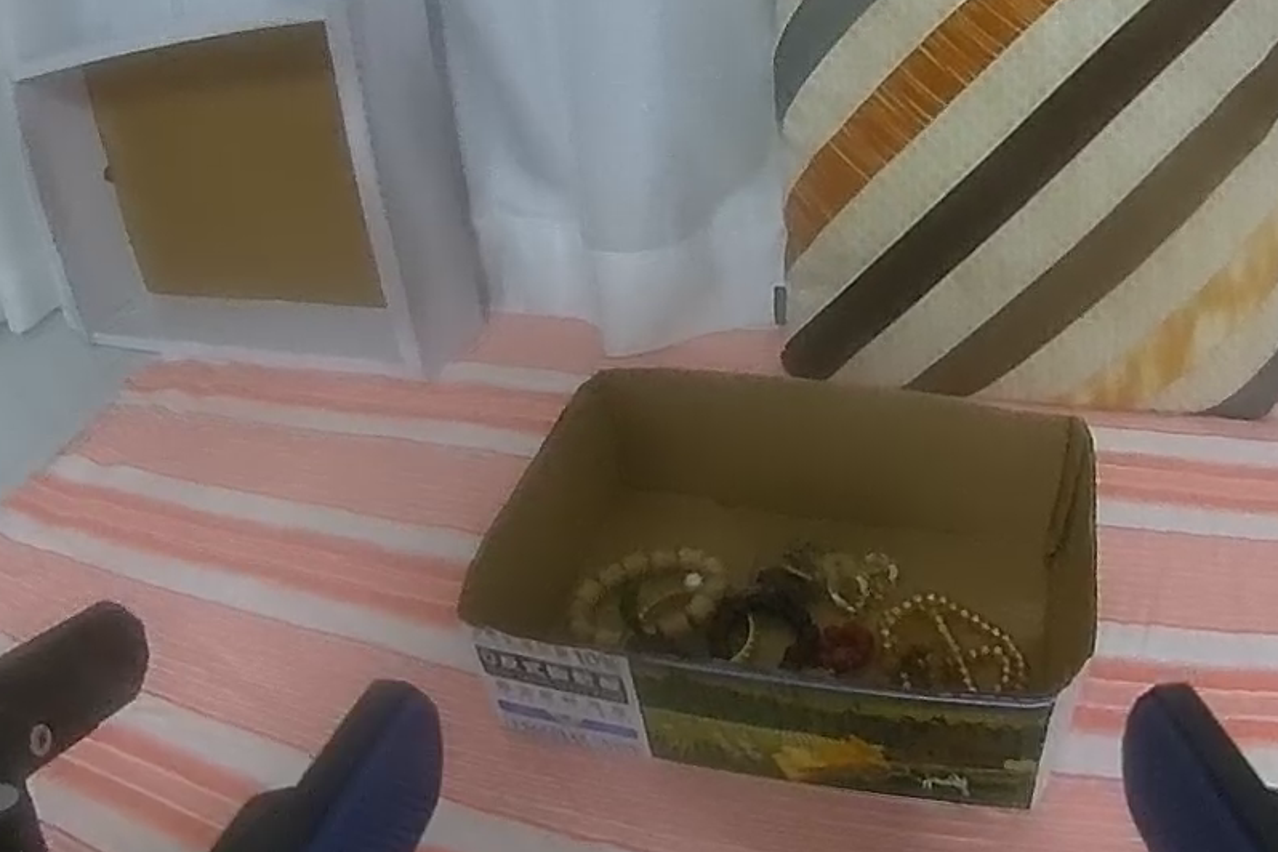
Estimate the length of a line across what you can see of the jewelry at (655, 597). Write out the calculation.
True size ≈ 8.8 cm
Endpoints: (568, 604), (723, 592)
Size in pixels = √((723 − 568)² + (604 − 592)²) = 155 px
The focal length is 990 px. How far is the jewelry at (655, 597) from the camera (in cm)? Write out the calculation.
Distance = focal length × true size / size in pixels = 990 × 8.8 / 155 = 56.2 cm
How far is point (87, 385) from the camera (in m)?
0.81
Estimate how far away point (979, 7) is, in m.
0.60
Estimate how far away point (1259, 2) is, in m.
0.57
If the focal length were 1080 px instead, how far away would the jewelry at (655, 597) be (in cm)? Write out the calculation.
Distance = focal length × true size / size in pixels = 1080 × 8.8 / 155 = 61.3 cm
